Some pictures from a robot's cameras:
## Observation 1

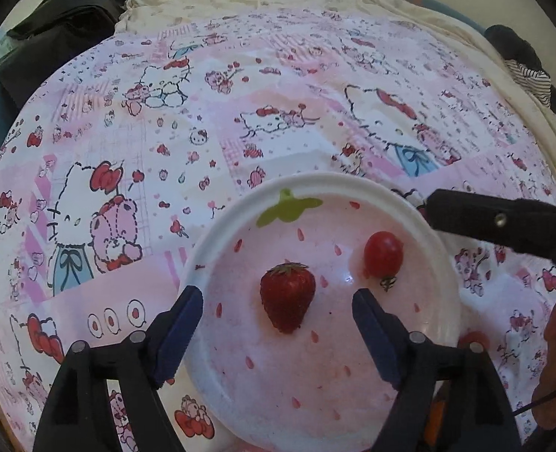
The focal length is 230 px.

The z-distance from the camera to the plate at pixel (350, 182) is 168 mm.
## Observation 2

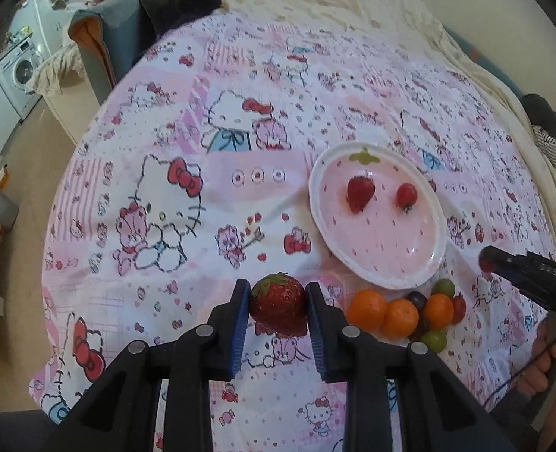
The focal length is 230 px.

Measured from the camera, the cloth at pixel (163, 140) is 231 mm away.
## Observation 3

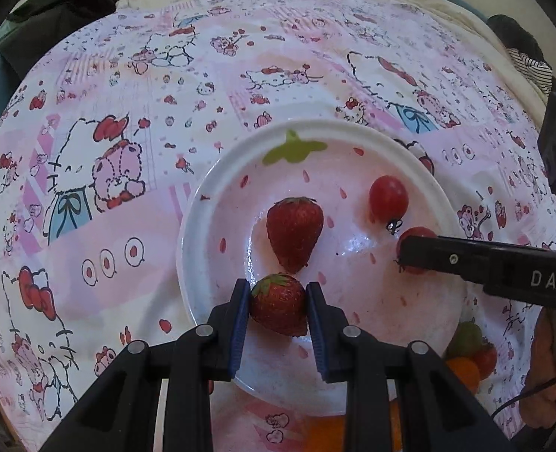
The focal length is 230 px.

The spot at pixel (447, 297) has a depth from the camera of 128 mm.
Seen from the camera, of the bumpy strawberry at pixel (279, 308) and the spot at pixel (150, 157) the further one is the spot at pixel (150, 157).
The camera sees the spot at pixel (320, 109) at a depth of 172 mm.
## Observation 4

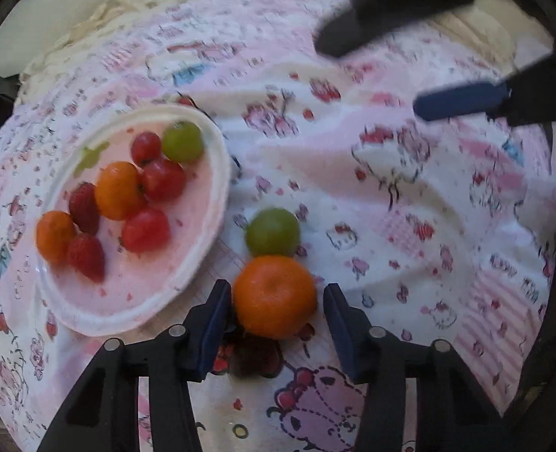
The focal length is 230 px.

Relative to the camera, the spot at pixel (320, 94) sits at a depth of 185 mm.
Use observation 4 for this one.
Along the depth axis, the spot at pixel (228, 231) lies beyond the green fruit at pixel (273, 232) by 21 mm.
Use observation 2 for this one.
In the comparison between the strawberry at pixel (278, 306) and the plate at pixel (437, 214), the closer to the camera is the strawberry.
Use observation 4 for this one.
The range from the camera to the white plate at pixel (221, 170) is 143 mm.
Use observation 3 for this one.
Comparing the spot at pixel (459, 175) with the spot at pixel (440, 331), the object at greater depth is the spot at pixel (459, 175).
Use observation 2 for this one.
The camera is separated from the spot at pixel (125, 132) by 221 mm.
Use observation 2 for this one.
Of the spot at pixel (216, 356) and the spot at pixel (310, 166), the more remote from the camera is the spot at pixel (310, 166).
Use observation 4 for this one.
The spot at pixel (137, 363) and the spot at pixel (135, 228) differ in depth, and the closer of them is the spot at pixel (137, 363).
